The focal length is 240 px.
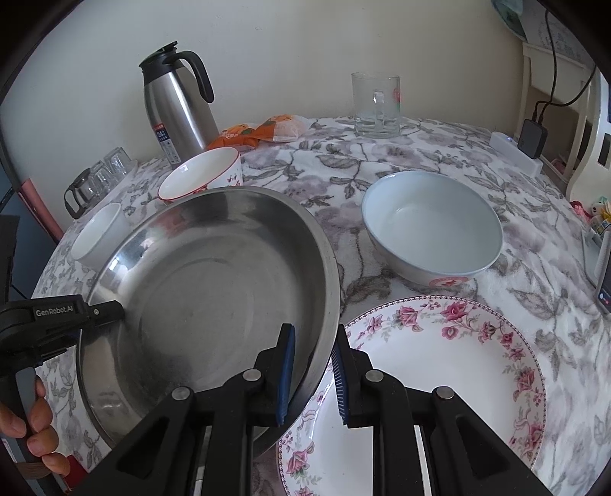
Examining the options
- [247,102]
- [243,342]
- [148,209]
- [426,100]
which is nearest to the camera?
[243,342]

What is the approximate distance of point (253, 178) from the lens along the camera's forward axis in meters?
0.314

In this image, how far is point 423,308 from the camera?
143 millimetres

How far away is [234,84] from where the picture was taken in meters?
0.404

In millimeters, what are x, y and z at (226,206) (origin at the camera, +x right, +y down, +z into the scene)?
(-75, -56, 197)

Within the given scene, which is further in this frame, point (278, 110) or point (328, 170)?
point (278, 110)

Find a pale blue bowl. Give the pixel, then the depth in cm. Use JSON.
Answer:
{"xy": [431, 225], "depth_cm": 19.0}

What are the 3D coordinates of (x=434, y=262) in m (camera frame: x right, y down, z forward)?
(0.106, -0.005, 0.181)

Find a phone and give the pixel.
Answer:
(603, 278)

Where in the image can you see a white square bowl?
[99, 237]

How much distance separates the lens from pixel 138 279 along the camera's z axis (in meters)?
0.192

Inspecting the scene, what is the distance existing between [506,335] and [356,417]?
13.4cm

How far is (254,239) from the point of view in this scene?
0.192 m

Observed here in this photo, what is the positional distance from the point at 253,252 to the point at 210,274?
0.138 feet

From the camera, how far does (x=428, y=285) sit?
0.478 feet

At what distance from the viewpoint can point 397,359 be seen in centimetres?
14.3

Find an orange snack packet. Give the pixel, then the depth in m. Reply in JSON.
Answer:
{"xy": [259, 131], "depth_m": 0.355}

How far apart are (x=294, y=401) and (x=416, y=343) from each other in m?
0.097

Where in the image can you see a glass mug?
(376,104)

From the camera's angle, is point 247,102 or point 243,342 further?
point 247,102

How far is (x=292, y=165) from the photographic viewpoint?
31.5 cm

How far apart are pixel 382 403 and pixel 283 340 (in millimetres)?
55

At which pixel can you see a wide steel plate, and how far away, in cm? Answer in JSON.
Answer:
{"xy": [214, 289], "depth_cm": 17.9}
